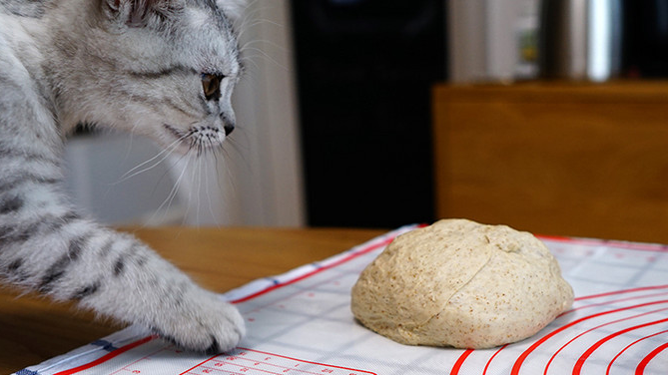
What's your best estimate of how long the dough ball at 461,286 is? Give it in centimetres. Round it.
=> 10
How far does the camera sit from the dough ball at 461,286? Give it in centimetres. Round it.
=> 47
